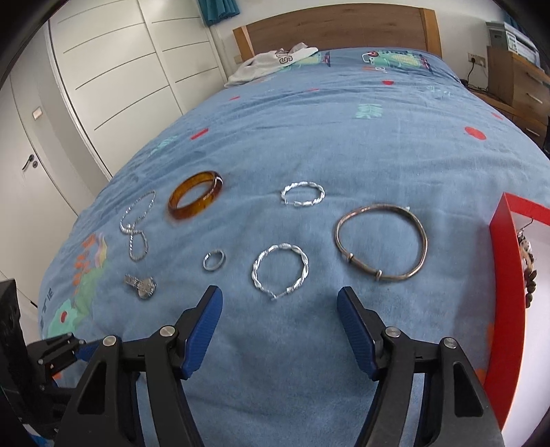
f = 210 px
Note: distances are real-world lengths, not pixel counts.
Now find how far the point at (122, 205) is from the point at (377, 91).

23.9 inches.

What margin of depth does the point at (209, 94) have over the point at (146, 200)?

44.4 inches.

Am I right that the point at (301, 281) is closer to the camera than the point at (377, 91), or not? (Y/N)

Y.

